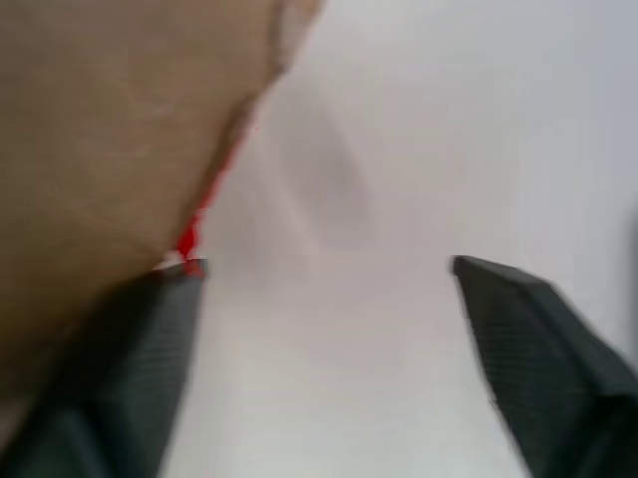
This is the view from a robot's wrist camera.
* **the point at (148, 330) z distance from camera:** 6.1 centimetres
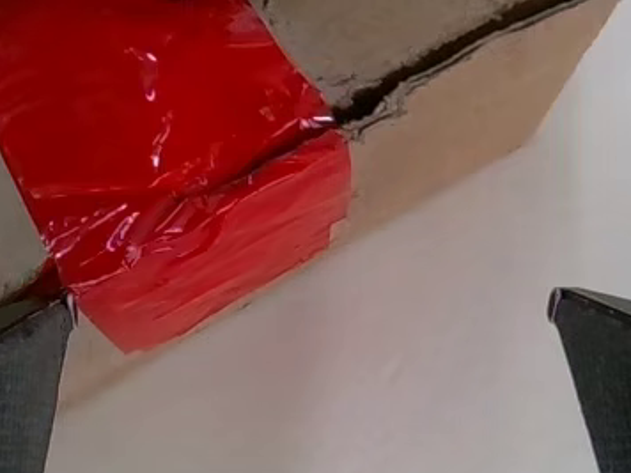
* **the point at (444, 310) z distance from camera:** 14.2 centimetres
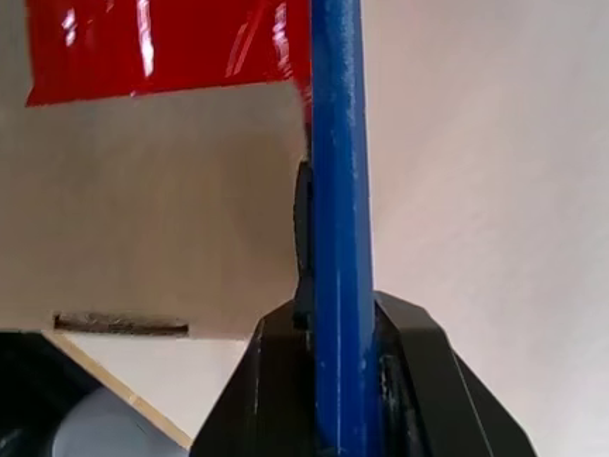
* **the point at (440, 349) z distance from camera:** 7.3 centimetres
